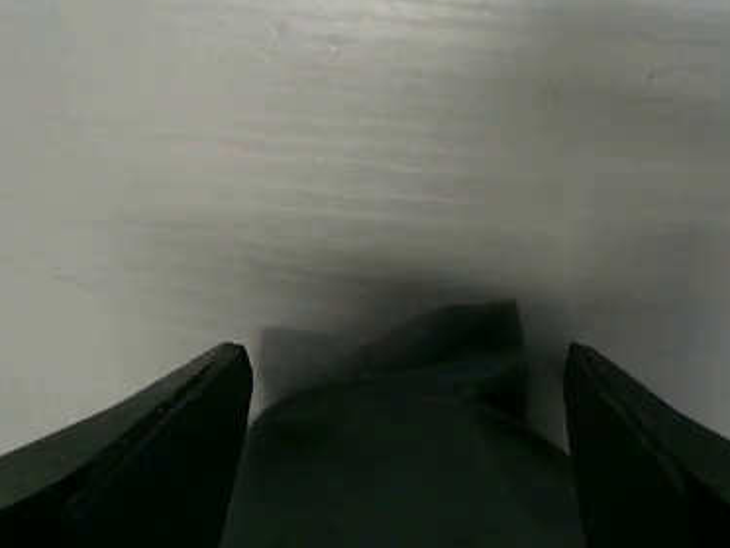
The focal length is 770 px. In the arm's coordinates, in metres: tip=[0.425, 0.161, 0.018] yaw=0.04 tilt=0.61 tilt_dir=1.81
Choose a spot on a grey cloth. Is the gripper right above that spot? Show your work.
Grey cloth: at (399, 523)
Spot straight below the gripper: (405, 364)
Gap right in the picture ≈ 0.000 m
Gap up in the picture ≈ -0.033 m
Picture right, in the arm's axes = (cos(yaw), sin(yaw)) = (cos(0.04), sin(0.04)) = (0.999, 0.040)
Picture up, in the arm's axes = (-sin(yaw), cos(yaw)) = (-0.040, 0.999)
Move = gap right * picture right + gap up * picture up = 0.000 * (0.999, 0.040) + (-0.033) * (-0.040, 0.999) = (0.001, -0.033) m
Goal = tip + move = (0.425, 0.161) + (0.001, -0.033) = (0.426, 0.128) m
Length of the move = sqrt(0.001^2 + (-0.033)^2) = 0.033 m
Lined up (within 0.02 m)? 0.033 >= 0.02, so no
